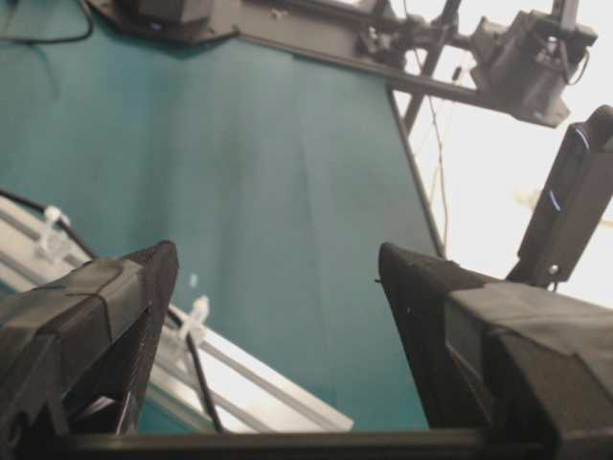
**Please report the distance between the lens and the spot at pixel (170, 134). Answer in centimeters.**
It's roughly 60.7 centimeters from the lens.

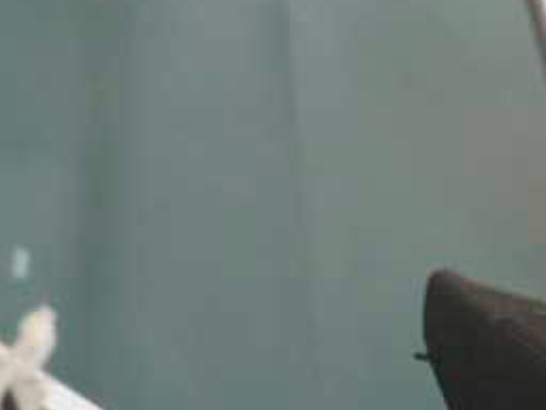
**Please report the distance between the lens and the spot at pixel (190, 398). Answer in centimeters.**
It's roughly 47.0 centimeters from the lens.

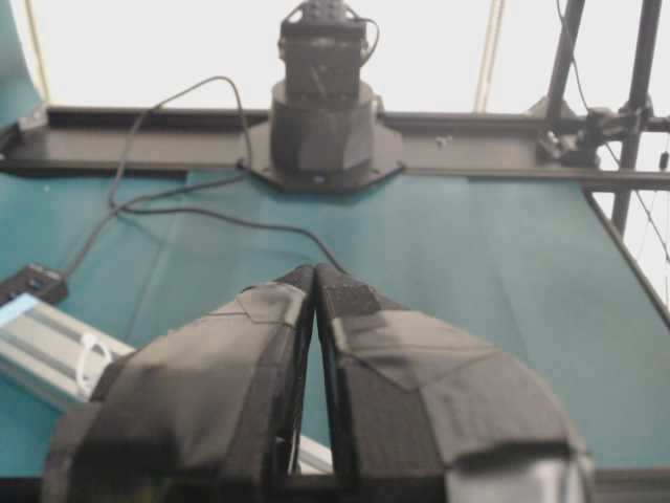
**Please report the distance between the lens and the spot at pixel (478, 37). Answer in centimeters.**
It's roughly 154.2 centimeters from the lens.

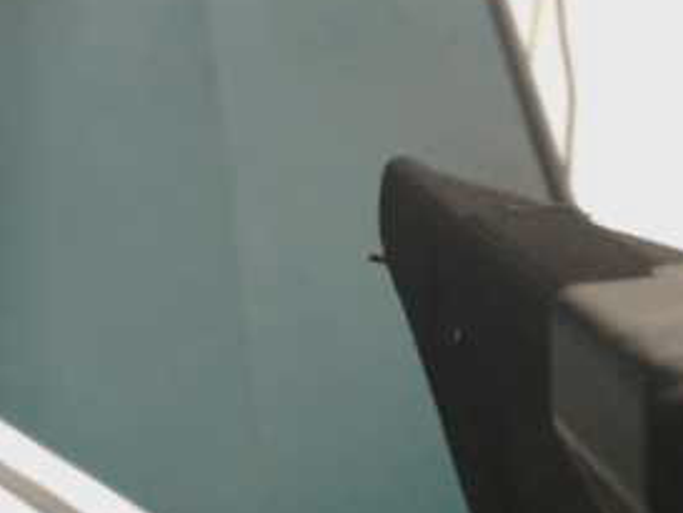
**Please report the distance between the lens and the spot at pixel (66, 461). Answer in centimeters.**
It's roughly 46.1 centimeters from the lens.

